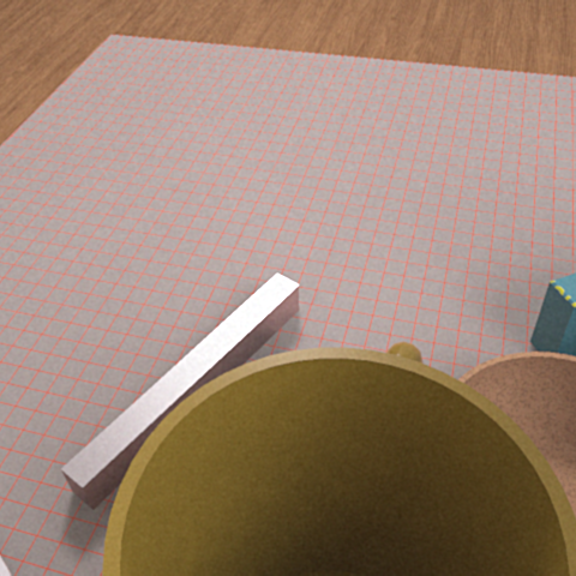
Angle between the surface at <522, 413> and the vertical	48°
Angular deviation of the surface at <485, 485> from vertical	4°
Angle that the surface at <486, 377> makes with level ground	83°
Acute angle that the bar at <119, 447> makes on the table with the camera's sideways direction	52°
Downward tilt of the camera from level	45°
